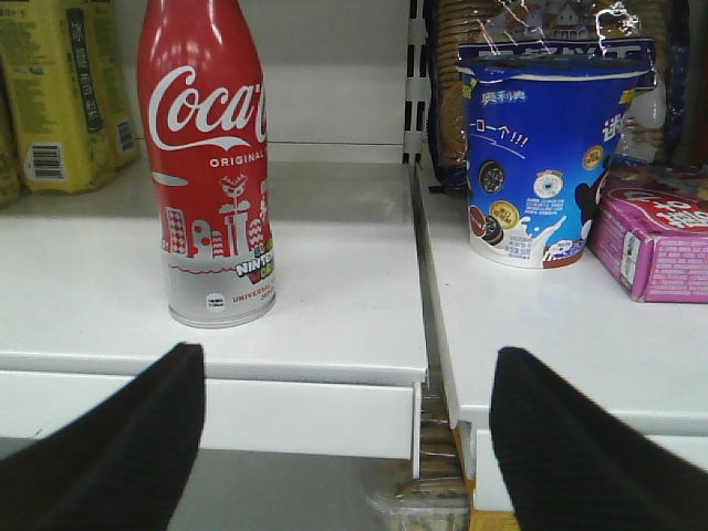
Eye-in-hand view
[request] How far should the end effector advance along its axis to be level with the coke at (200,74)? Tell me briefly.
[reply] Roughly 11.9 centimeters ahead of the tips.
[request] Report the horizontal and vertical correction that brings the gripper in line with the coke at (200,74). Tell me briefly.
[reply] Roughly 5.7 centimeters left and 5.8 centimeters up.
